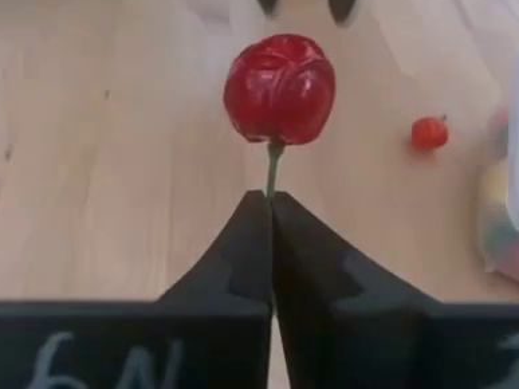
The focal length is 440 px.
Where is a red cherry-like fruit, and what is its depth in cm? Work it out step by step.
Pixel: (279, 87)
Edge pixels: (224, 89), (334, 89)
Apparent size = 334 − 224 = 110 px
True size ≈ 2.6 cm
Distance from the camera = focal length × true size ÷ apparent size = 440 × 2.6 ÷ 110 = 10.4 cm
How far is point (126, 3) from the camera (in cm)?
36.4
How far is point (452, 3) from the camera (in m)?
0.458
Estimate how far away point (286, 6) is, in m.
0.402
